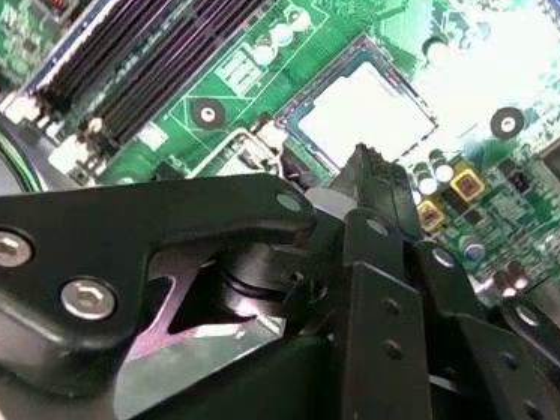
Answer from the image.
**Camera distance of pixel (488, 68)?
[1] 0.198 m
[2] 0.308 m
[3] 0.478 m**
1

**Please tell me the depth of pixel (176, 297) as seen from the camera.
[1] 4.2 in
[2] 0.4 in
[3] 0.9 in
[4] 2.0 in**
1

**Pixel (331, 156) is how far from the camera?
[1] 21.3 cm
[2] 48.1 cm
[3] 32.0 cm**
1

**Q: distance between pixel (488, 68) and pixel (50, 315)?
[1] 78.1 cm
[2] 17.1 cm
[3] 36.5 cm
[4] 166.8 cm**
2

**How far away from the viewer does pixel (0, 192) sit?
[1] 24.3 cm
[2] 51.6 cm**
1

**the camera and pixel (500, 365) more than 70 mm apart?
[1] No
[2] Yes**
2

